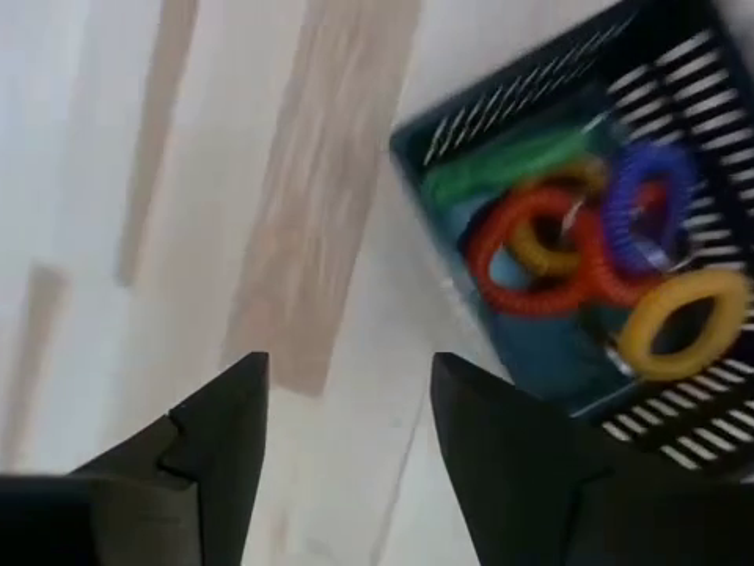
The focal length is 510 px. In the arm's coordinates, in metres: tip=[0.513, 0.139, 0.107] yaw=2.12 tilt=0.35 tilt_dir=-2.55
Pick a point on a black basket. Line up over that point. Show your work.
Black basket: at (652, 49)
Going straight down, the gripper lands at: (331, 324)
Gap right in the picture ≈ 0.110 m
Gap up in the picture ≈ 0.099 m
Picture right, in the arm's axes = (cos(yaw), sin(yaw)) = (cos(2.12), sin(2.12)) = (-0.522, 0.853)
Picture up, in the arm's axes = (-sin(yaw), cos(yaw)) = (-0.853, -0.522)
Move = gap right × picture right + gap up × picture up = 0.110 × (-0.522, 0.853) + 0.099 × (-0.853, -0.522) = (-0.142, 0.042) m
Goal = tip + move = (0.513, 0.139) + (-0.142, 0.042) = (0.371, 0.181) m
Length of the move = √((-0.142)² + 0.042²) = 0.148 m
Lined up to begin with (within 0.02 m)? 0.148 ≥ 0.02, so no
